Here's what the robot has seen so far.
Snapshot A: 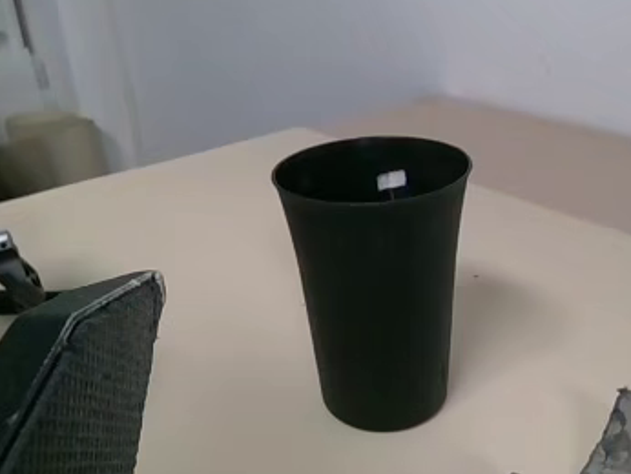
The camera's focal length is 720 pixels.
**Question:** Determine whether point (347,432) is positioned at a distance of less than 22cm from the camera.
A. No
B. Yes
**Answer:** A

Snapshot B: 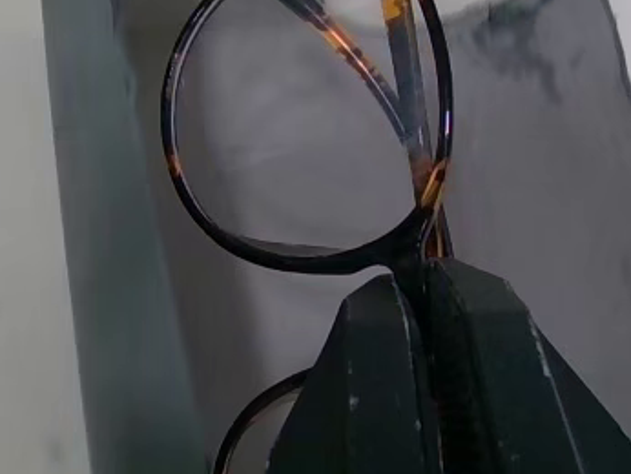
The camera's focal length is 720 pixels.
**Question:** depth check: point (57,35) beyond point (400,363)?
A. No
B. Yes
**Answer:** B

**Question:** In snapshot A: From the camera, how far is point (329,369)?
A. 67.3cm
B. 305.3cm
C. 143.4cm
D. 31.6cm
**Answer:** D

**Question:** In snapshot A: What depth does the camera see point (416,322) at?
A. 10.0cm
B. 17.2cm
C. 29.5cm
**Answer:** C

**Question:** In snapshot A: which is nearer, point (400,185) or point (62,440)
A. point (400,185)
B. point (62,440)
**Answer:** B

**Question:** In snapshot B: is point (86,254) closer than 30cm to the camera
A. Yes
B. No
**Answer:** A

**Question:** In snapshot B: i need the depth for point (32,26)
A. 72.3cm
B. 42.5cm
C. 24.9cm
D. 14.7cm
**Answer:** D

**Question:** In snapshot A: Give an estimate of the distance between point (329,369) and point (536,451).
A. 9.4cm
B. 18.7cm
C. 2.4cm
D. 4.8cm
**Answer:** A

